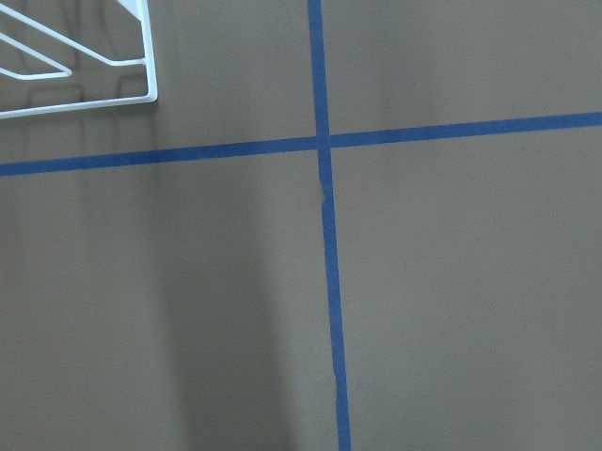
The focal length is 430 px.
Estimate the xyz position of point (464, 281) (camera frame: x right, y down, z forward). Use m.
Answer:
(0.123, 0.044, 0.331)

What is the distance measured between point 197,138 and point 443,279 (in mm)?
217

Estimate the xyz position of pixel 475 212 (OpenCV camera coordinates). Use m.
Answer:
(0.130, -0.008, 0.326)

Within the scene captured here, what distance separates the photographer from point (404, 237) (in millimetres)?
330

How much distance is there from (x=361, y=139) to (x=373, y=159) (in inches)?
0.68

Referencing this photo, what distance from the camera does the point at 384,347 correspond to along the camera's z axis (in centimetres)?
34.0

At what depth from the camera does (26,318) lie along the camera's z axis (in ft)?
1.159

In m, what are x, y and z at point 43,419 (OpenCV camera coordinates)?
(-0.216, 0.163, 0.361)

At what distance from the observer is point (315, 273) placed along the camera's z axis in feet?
1.106

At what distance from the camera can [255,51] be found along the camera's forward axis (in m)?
0.323

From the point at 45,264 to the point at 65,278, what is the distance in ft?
0.064

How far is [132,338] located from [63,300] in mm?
64

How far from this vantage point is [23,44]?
1.085 feet

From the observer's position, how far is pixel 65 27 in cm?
32.8

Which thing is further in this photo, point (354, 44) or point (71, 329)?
point (71, 329)

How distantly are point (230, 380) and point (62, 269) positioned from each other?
16.1cm

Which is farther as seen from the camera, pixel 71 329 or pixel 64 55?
pixel 71 329

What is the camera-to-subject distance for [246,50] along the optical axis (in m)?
0.323

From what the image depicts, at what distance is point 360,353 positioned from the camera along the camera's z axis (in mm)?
341

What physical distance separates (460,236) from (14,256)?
35.2 cm

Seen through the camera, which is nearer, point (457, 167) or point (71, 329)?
point (457, 167)
